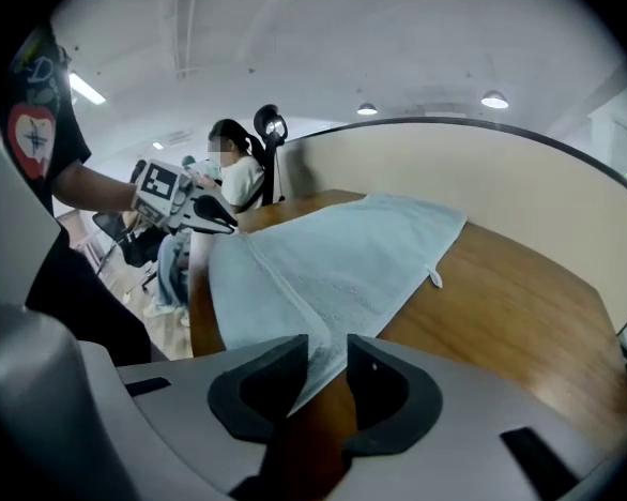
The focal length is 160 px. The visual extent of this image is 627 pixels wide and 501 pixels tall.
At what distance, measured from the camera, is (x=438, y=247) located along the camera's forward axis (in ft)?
0.778

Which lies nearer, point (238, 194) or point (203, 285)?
point (203, 285)

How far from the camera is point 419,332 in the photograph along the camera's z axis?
0.412 ft

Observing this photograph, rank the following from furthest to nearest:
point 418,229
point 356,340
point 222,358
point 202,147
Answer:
point 202,147
point 418,229
point 356,340
point 222,358

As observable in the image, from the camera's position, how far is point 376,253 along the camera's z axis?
0.781 ft

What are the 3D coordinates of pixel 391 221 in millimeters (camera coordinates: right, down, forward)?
(174, -68, 338)

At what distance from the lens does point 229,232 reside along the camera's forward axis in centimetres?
31.2

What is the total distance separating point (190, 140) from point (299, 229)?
15.319 feet

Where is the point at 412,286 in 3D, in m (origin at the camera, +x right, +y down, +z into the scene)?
(0.120, 0.043, 0.173)

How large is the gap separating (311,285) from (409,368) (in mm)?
144

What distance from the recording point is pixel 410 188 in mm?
446

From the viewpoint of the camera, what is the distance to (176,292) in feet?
2.619

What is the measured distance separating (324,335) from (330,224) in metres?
0.254

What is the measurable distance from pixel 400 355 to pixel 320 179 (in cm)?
82.1

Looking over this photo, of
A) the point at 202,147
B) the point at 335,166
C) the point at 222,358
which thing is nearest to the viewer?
the point at 222,358

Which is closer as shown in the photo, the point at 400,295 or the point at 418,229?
the point at 400,295

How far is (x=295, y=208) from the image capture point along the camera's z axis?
1.655 feet

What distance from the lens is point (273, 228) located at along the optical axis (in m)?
0.364

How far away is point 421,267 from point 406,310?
8.5 centimetres

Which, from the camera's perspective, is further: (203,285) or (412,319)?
(203,285)

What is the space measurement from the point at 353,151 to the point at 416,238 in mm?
471

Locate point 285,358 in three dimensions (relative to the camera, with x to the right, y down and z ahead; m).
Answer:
(-0.015, 0.056, 0.074)

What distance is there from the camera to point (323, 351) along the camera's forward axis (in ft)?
0.424
